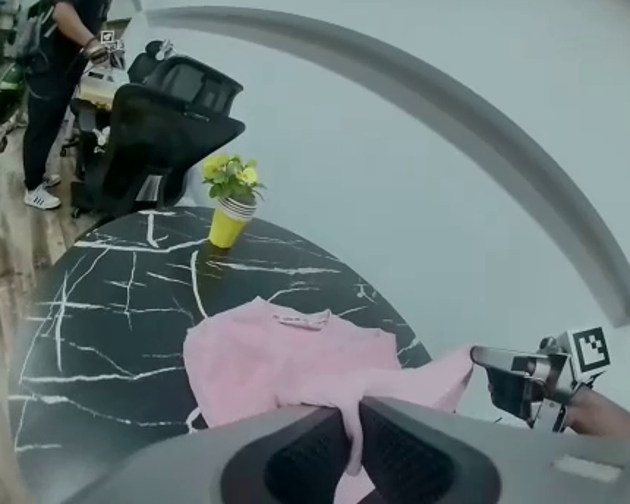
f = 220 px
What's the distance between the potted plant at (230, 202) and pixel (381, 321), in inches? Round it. 18in
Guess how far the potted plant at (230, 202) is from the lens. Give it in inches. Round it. 15in
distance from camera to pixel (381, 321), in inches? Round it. 22in
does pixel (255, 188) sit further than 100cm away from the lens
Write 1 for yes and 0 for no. 0
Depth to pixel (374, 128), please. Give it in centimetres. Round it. 92cm
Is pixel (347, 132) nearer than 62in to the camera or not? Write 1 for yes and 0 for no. 1
